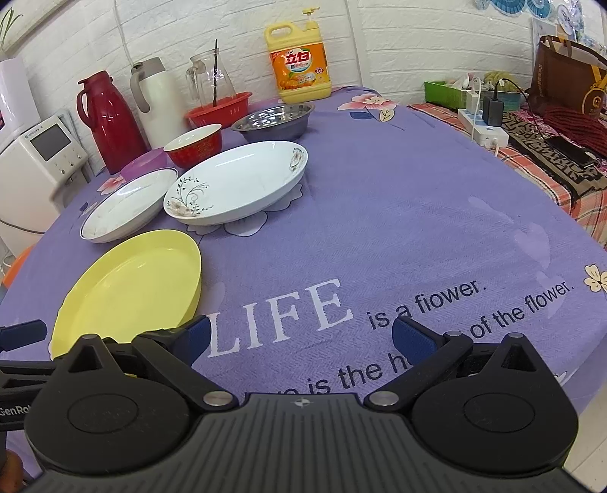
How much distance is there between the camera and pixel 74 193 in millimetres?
694

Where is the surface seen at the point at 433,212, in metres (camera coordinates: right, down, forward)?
(0.114, -0.030, 0.230)

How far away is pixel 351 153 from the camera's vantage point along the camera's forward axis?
0.357 metres

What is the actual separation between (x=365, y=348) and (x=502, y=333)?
87 millimetres

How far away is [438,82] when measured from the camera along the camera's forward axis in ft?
2.457

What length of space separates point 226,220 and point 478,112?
664 mm

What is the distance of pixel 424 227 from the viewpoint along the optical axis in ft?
0.717

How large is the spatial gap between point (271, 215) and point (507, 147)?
21.21 inches

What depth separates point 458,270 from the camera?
0.178m

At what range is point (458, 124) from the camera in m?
0.584

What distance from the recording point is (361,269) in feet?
0.658

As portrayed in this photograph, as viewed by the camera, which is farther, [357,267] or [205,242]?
[205,242]

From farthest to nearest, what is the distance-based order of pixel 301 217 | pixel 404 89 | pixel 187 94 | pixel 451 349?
pixel 404 89 → pixel 187 94 → pixel 301 217 → pixel 451 349

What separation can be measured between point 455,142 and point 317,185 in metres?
0.209

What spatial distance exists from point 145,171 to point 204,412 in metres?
0.480

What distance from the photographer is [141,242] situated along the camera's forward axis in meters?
0.273

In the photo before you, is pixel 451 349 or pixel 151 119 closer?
pixel 451 349

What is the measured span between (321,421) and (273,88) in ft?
2.816

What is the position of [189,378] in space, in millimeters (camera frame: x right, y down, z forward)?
(-29, 33, 62)

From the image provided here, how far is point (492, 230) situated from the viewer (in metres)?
0.198

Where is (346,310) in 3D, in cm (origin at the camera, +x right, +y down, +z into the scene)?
(2.8, 4.0, 17.7)

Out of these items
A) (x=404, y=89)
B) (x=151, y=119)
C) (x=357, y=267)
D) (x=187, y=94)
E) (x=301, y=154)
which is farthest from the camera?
(x=404, y=89)

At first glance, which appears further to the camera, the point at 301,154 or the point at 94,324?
the point at 301,154
